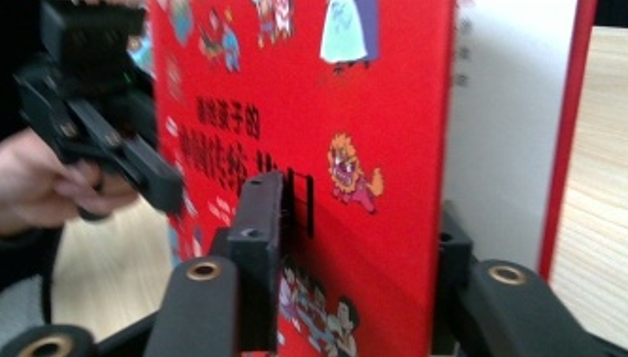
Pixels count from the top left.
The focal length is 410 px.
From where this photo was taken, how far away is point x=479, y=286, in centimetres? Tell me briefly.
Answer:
The depth of point x=479, y=286 is 6.6 centimetres.
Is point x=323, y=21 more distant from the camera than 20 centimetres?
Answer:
No.
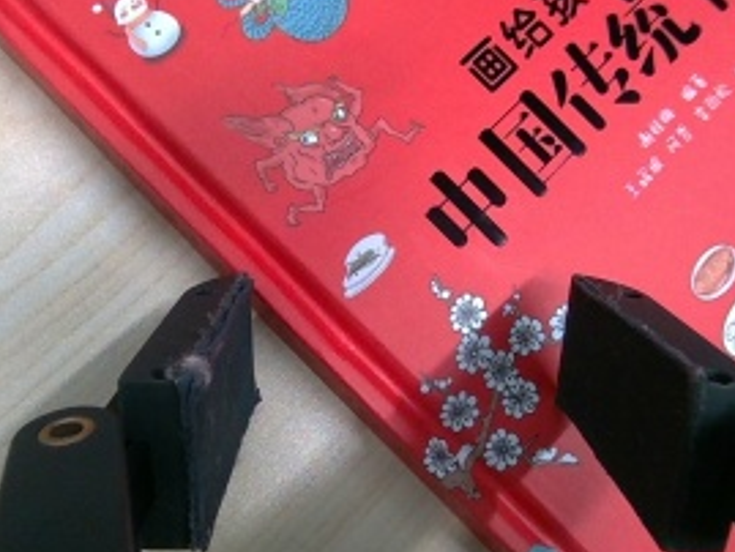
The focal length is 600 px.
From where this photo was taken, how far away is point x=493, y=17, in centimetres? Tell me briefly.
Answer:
The depth of point x=493, y=17 is 11.6 centimetres.
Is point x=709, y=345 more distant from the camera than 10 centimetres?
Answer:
No.
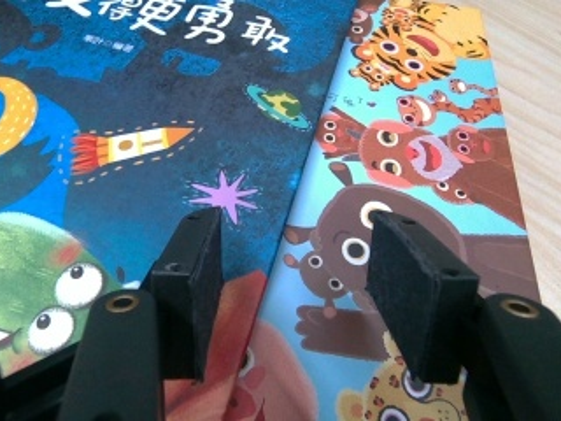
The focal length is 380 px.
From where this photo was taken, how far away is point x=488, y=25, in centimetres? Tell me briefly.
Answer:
The depth of point x=488, y=25 is 24.2 centimetres.
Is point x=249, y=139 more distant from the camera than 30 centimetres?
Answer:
No.
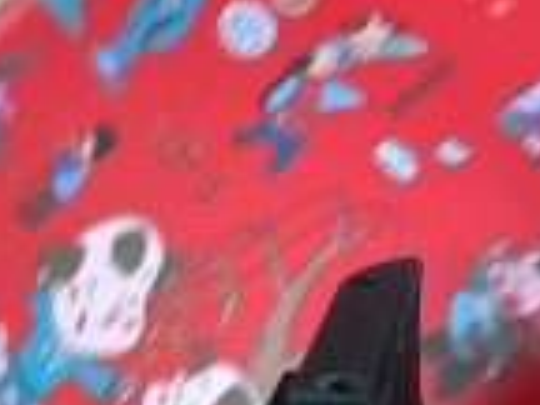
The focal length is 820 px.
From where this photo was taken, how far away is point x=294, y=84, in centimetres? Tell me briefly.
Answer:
The depth of point x=294, y=84 is 15.7 centimetres.
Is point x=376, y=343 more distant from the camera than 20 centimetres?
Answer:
No.
